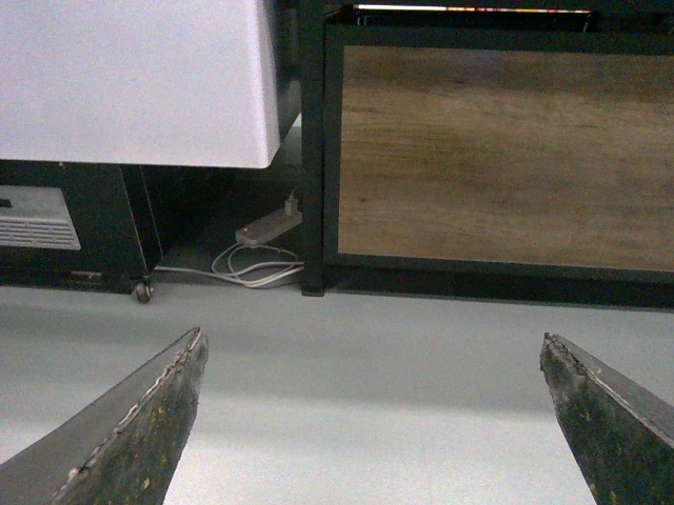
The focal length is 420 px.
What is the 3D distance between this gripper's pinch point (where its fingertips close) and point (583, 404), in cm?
4.5

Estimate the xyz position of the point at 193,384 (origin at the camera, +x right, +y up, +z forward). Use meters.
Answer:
(-0.031, -0.028, 0.091)

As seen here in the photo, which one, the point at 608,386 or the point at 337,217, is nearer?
the point at 608,386

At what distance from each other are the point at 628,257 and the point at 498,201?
309mm

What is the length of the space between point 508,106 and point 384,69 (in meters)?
0.22

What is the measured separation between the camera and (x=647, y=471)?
7.0 cm

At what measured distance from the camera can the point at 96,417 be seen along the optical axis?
6.8 cm

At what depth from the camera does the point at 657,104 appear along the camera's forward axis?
2.329 ft

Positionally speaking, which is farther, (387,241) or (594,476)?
(387,241)

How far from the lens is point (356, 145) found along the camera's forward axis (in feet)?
2.59

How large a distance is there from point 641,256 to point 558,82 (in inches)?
16.47

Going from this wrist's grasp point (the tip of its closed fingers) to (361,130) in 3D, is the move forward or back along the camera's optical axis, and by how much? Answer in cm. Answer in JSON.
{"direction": "forward", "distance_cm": 67.3}

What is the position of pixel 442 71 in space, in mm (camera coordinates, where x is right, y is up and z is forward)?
(181, 315, 709)

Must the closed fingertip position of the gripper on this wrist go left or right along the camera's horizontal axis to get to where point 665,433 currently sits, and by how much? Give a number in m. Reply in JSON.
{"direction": "right", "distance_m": 0.044}

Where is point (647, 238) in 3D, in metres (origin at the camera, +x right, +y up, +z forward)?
(0.625, 0.037, 0.836)

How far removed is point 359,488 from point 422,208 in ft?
1.68

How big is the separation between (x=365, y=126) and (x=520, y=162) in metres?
0.30

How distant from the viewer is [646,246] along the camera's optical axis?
0.85 m

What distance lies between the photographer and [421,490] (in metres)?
0.62

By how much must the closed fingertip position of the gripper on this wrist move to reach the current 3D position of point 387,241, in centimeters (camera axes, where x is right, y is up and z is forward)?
(9.8, 5.3, 78.8)

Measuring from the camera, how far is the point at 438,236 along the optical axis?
873 millimetres

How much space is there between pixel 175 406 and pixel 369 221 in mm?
800

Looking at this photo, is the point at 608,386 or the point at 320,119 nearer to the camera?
the point at 608,386

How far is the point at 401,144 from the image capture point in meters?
0.78

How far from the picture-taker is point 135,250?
92.6 cm
